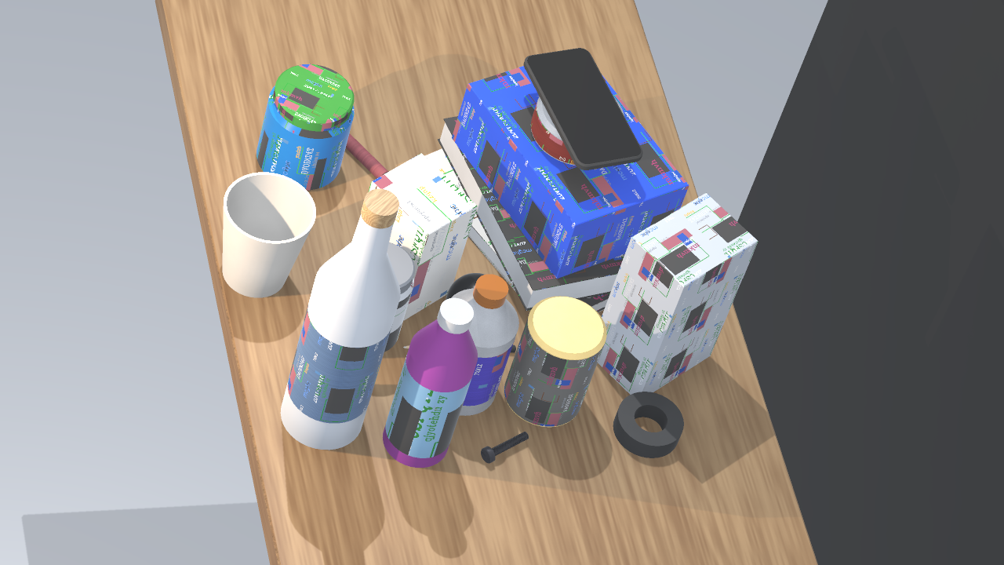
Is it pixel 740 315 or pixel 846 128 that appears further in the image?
pixel 740 315

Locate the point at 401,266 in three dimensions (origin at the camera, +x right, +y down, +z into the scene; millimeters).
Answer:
(-92, -15, 2972)

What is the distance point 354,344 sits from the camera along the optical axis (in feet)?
9.291

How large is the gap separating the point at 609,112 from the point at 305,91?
0.290m

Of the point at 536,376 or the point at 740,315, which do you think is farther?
the point at 740,315

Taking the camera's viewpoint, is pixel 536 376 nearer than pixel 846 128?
Yes

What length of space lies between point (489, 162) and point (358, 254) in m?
0.364

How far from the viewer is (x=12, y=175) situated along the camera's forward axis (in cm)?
417.3

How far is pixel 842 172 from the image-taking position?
3.519 metres

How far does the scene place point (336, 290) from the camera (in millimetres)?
2801

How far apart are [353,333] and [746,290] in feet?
3.490

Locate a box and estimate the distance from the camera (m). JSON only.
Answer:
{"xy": [674, 294], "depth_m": 2.948}

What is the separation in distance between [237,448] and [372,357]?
1.141m

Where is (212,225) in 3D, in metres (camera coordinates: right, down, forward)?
(-0.275, -0.054, 3.089)

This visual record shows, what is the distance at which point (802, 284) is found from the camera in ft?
11.930

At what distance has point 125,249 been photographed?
4.134 metres

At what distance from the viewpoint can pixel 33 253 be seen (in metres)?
4.098

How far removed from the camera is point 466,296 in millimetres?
2938
